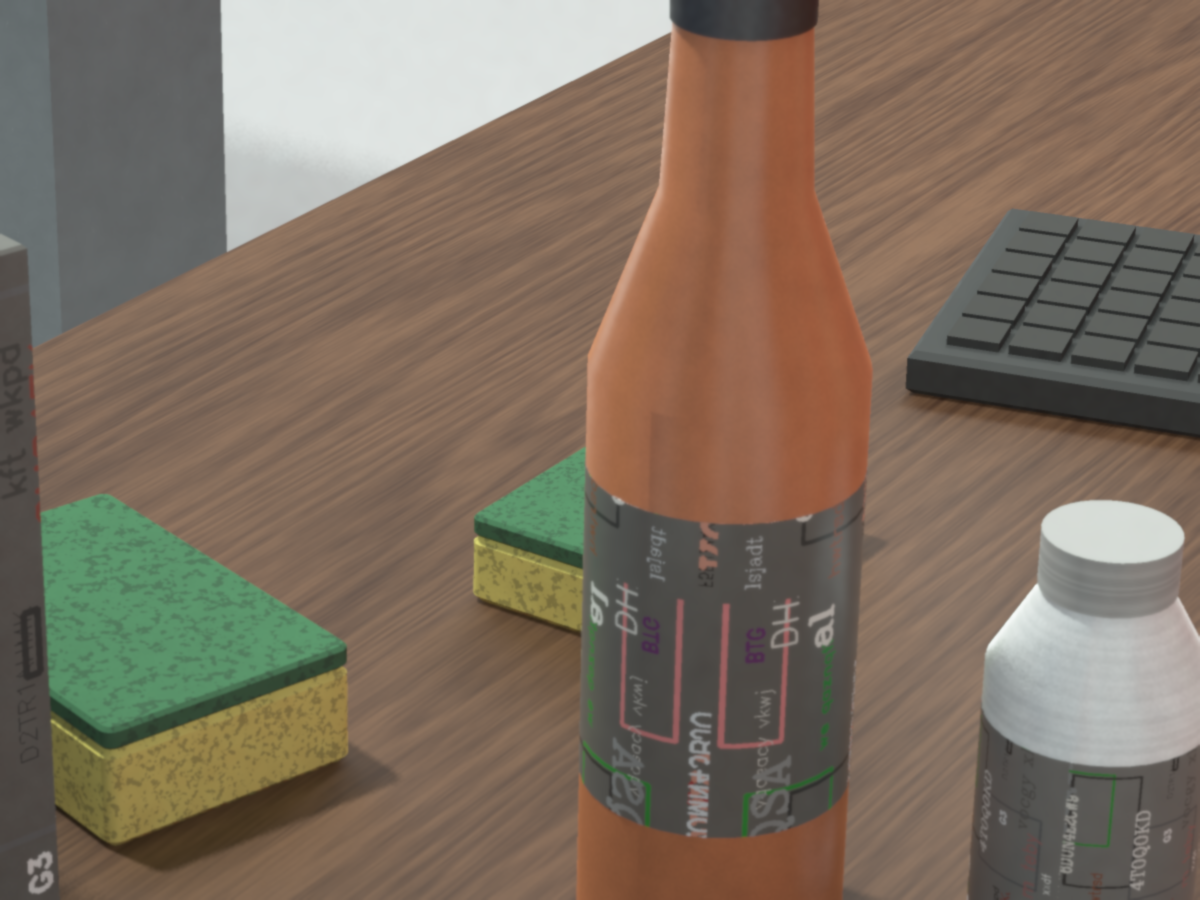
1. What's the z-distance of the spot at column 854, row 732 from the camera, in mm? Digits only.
898
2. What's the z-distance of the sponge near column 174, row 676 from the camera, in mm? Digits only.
850
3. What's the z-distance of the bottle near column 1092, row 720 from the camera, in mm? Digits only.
755
